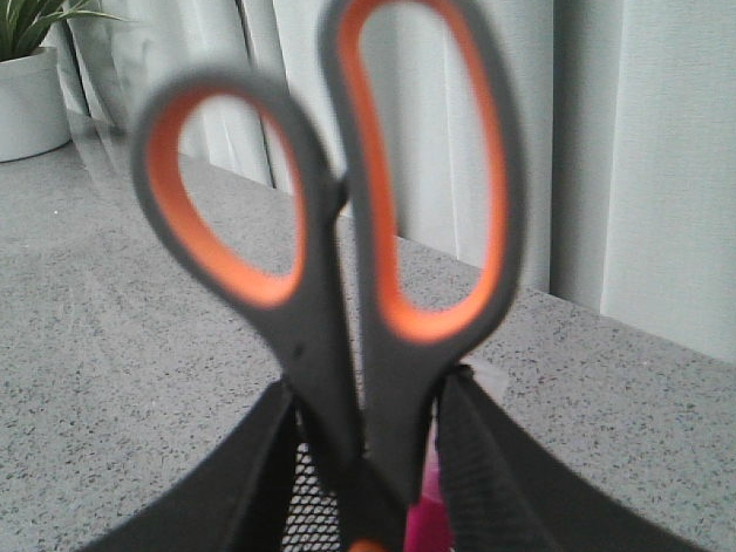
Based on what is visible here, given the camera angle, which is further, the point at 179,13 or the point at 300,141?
the point at 179,13

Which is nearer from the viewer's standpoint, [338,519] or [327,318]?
[327,318]

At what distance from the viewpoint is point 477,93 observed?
10.1cm

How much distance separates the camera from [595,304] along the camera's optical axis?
0.37 metres

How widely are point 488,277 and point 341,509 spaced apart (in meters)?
0.06

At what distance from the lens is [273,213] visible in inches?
22.35

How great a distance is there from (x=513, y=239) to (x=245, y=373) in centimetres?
27.3

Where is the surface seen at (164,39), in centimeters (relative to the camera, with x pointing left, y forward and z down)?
(24.8, 70.0, -28.9)

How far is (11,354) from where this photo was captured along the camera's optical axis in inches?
15.36

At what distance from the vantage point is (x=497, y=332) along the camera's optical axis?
0.36 meters

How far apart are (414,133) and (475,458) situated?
0.39 m

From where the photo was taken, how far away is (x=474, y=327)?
0.10 metres

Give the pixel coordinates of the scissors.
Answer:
(343, 263)

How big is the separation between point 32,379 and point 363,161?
35.0 centimetres

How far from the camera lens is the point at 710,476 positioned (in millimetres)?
255

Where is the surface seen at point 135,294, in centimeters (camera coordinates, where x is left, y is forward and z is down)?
(18.0, 44.8, 1.4)

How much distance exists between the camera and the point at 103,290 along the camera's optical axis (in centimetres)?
46.0
